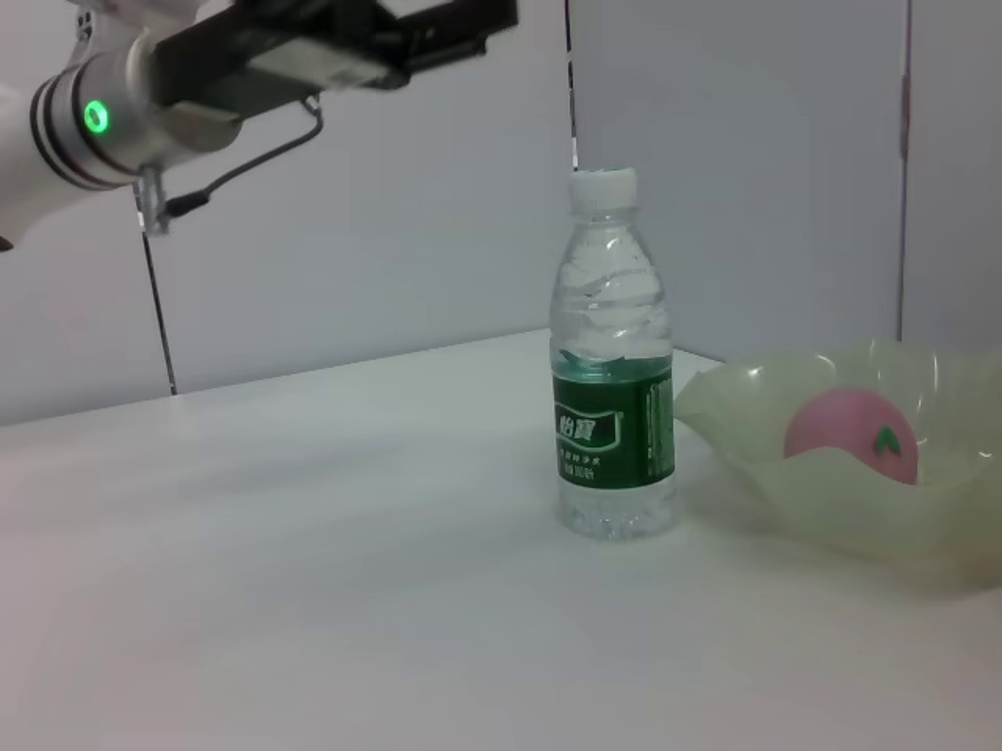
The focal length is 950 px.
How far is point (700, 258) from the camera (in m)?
0.788
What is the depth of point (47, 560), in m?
0.496
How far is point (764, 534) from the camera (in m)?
0.465
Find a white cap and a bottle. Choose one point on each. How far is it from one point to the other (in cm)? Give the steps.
White cap: at (600, 191), depth ≈ 43.3 cm
Bottle: at (611, 324), depth ≈ 44.0 cm
Gap in the image plane ≈ 6.1 cm
Depth gap = 44.0 - 43.3 = 0.7 cm
Distance = √(gap in the image plane² + depth gap²) = √(6.1² + 0.7²) = 6.1 cm
